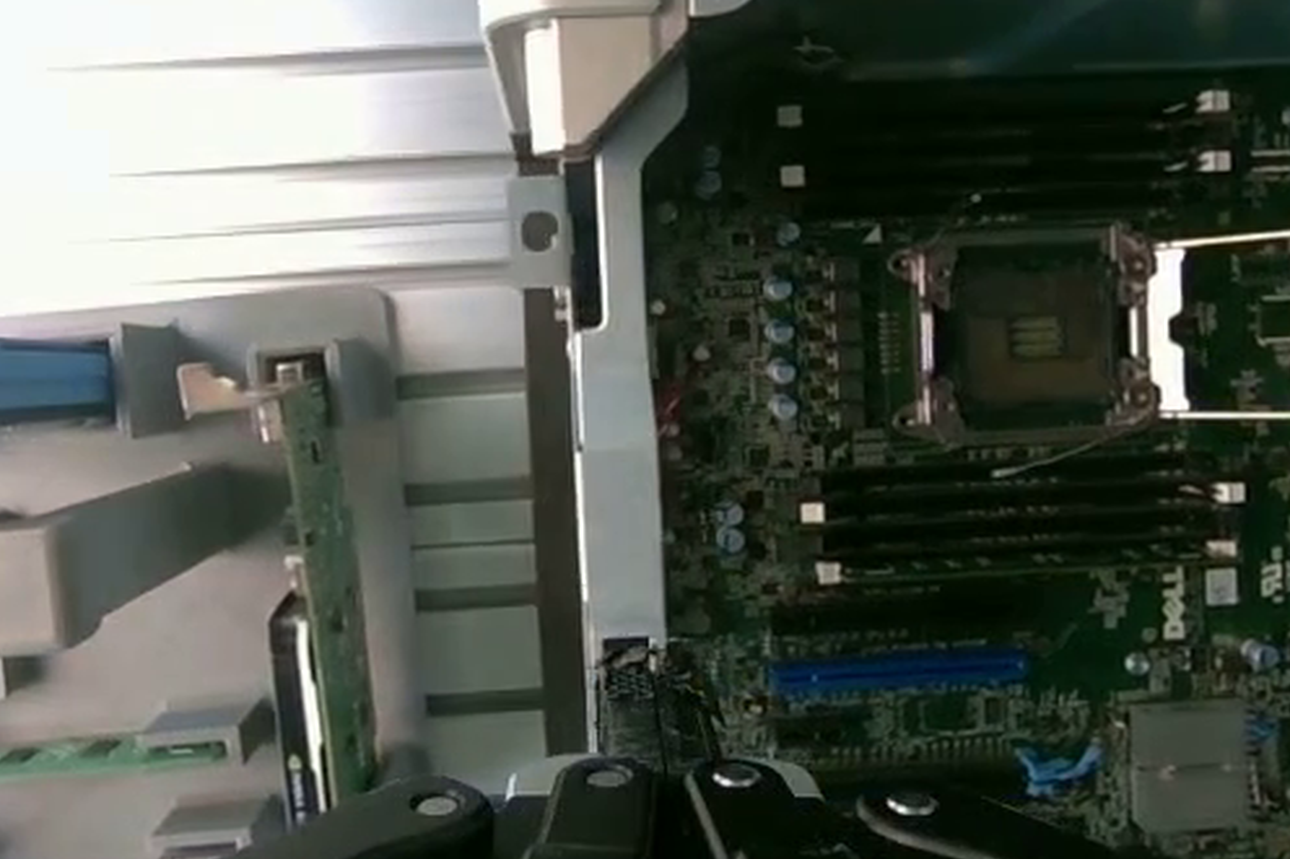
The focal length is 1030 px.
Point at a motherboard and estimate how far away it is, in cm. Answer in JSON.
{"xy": [1036, 385], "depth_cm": 36.1}
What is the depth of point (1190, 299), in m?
0.364
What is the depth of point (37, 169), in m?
0.370
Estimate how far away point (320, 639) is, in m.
0.299
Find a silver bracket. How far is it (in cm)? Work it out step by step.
Position in the image: (541, 229)
Edges: (538, 176), (542, 285)
Size in the image = sqrt((542 - 538)^2 + (285 - 176)^2) = 109 px
Physical size: about 2.4 cm
Distance from the camera = focal length * physical size / size in the image = 1030 * 2.4 / 109 = 22.7 cm
